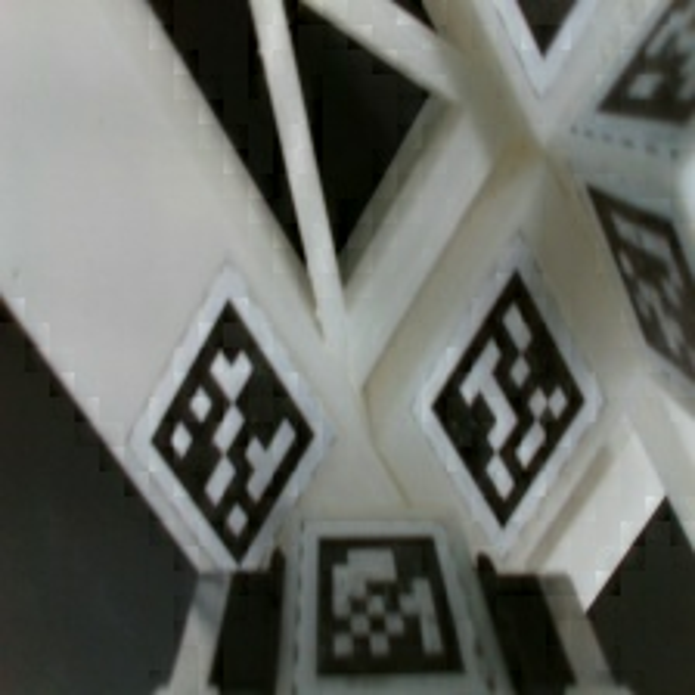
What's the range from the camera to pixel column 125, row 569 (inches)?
7.6 inches
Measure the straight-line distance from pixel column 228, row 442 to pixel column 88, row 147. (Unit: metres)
0.034 metres
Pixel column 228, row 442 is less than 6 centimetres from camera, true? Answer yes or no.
no
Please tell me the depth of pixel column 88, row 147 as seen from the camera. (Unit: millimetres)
76 millimetres
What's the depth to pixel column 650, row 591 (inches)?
8.5 inches
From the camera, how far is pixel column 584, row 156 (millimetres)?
74 millimetres
